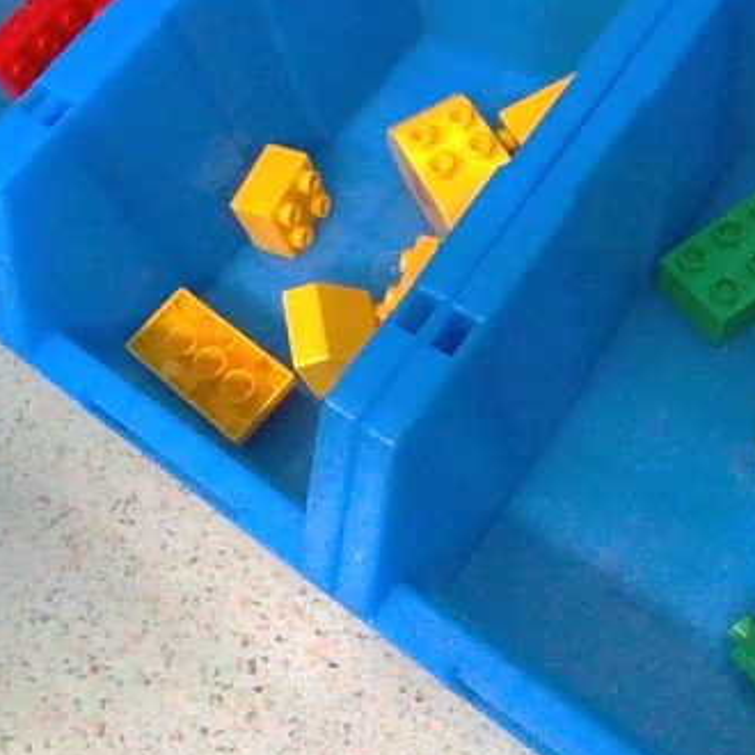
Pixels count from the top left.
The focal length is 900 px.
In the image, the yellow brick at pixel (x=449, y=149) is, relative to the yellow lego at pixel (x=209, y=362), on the right.
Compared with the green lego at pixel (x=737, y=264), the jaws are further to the left in the image.
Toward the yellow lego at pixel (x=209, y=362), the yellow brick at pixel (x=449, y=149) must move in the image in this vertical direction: down.
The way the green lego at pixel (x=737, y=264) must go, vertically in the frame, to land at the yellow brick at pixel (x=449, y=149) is up.
